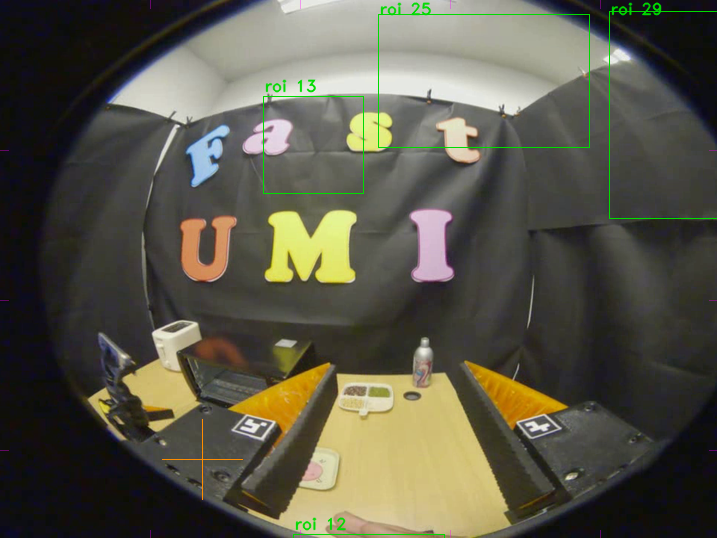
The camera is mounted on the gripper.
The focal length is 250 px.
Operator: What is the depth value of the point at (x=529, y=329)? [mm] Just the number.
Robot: 935
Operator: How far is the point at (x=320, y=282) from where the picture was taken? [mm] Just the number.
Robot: 1012
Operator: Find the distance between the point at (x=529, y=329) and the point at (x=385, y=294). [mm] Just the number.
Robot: 754
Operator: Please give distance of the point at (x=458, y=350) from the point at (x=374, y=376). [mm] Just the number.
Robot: 440
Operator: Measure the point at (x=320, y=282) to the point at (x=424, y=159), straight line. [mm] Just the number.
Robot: 765
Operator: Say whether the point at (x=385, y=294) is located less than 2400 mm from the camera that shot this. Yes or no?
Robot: Yes
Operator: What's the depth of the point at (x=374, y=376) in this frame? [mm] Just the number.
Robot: 919
